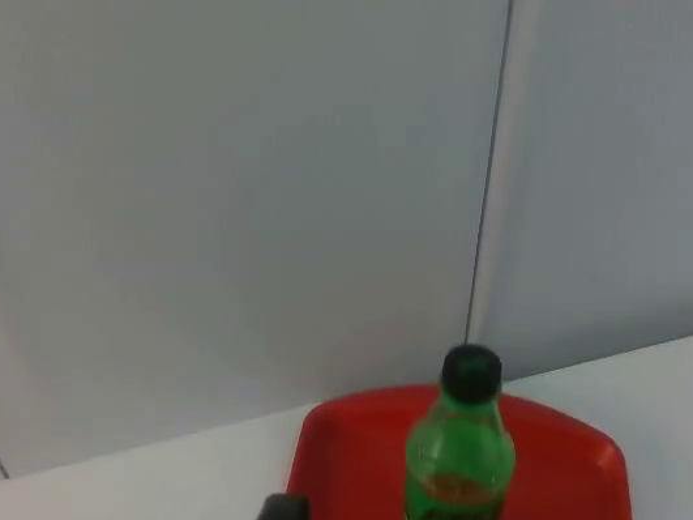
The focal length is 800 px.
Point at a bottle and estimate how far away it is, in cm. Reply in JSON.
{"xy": [460, 447], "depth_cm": 43.1}
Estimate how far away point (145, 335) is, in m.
0.573
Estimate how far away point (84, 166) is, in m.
0.464
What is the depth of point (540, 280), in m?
0.668
